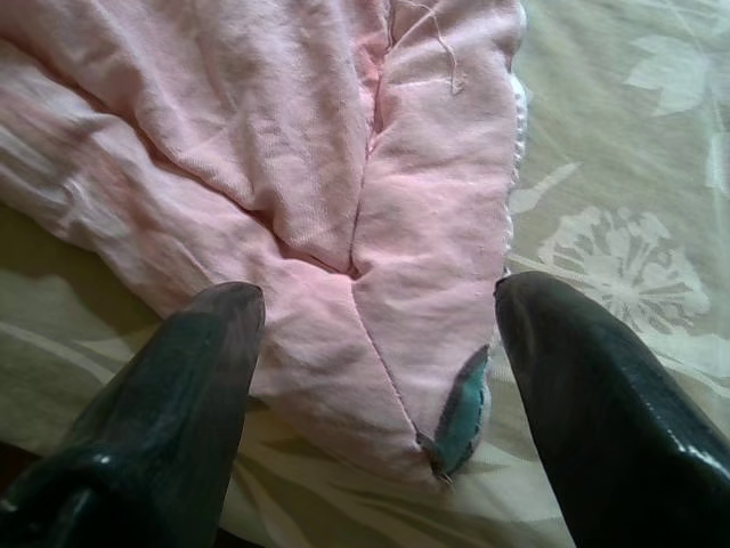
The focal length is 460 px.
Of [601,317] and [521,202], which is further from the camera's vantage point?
[521,202]

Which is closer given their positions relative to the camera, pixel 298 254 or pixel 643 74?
pixel 298 254

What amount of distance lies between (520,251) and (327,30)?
0.291 feet

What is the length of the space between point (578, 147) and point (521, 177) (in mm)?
25

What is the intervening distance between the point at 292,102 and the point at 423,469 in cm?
10.6

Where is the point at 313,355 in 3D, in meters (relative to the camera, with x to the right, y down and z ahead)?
(-0.013, 0.022, 0.115)

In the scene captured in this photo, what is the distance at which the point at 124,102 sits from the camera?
0.126 meters

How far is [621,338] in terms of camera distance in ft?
0.225

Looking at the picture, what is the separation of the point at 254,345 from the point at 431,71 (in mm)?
99

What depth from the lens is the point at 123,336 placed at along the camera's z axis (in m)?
0.137

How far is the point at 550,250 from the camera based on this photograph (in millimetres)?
143

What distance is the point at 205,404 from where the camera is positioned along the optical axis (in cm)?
6.3

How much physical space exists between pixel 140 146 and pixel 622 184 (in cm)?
15.0

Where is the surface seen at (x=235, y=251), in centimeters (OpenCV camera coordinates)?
(-3.5, -0.4, 12.2)

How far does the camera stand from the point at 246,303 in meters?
0.091

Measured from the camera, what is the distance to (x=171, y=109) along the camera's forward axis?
12.7 centimetres

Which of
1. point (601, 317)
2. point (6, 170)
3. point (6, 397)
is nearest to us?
point (601, 317)

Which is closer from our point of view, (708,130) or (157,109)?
(157,109)

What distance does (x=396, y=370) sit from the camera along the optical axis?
0.114 m

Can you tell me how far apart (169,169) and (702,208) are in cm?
16.7

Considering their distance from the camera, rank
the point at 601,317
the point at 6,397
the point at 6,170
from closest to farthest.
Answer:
the point at 601,317, the point at 6,170, the point at 6,397

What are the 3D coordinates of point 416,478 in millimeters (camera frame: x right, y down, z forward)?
(13, 54, 117)

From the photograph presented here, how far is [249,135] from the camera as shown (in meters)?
0.129
